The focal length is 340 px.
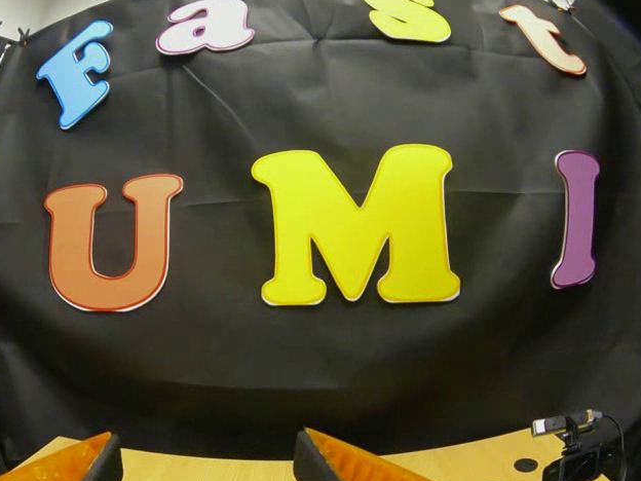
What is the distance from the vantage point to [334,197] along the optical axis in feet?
1.608

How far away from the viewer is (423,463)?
1.409 feet

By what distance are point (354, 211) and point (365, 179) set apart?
60 mm

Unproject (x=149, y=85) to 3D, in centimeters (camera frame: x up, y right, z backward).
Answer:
(32.3, -26.8, -46.5)

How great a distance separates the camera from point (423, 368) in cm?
50.6

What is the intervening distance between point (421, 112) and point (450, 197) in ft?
0.551

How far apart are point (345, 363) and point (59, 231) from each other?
1.799ft

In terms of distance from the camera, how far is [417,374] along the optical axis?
50.6 centimetres

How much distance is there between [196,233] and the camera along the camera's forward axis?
46.9 cm

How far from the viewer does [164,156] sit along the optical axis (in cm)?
46.6

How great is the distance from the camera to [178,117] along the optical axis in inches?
18.55

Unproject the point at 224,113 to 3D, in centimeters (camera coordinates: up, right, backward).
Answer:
(23.6, -13.8, -48.0)

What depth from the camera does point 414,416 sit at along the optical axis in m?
0.509

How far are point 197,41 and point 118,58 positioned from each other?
0.157 meters

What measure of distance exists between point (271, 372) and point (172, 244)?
279 millimetres

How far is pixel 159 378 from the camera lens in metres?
0.447

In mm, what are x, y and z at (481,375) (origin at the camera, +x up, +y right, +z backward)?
(-262, 326, -525)

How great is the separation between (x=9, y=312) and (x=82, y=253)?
234mm
